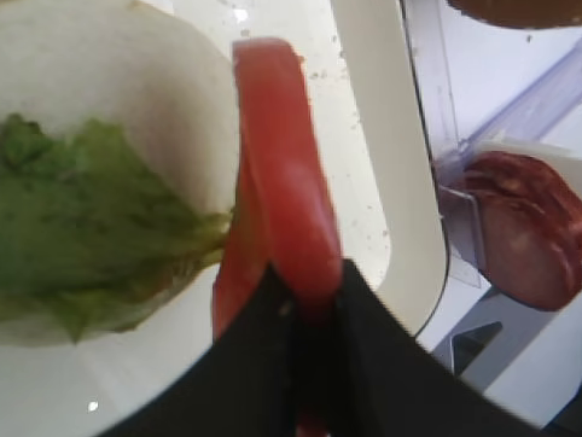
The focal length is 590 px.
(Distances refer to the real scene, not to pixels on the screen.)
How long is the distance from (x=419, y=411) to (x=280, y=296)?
1.46 inches

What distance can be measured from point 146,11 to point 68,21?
20mm

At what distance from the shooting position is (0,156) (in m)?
0.131

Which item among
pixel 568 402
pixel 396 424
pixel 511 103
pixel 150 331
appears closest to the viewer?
pixel 396 424

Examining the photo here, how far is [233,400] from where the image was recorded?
71 mm

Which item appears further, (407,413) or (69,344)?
(69,344)

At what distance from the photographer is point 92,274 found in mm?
138

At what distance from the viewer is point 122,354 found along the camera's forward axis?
0.621 feet

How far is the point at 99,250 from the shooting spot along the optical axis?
13.8 cm

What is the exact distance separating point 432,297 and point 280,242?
17.3 centimetres

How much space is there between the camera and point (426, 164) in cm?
22.2

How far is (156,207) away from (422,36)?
0.106 metres

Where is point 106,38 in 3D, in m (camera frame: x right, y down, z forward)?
(-0.044, -0.043, 0.140)

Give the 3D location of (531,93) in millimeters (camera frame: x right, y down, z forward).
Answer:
(123, -64, 296)

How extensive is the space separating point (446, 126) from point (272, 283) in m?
0.135

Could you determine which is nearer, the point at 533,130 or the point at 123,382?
the point at 123,382

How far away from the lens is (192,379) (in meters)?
0.077

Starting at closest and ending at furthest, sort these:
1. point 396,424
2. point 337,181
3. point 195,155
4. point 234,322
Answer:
point 396,424, point 234,322, point 195,155, point 337,181

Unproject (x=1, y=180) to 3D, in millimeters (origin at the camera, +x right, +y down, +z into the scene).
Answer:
(-62, -8, 130)

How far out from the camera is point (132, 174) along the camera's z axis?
14.7 centimetres

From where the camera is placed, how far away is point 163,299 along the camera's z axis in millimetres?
156

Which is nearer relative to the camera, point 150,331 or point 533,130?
point 150,331

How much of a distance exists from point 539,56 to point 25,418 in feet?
0.891
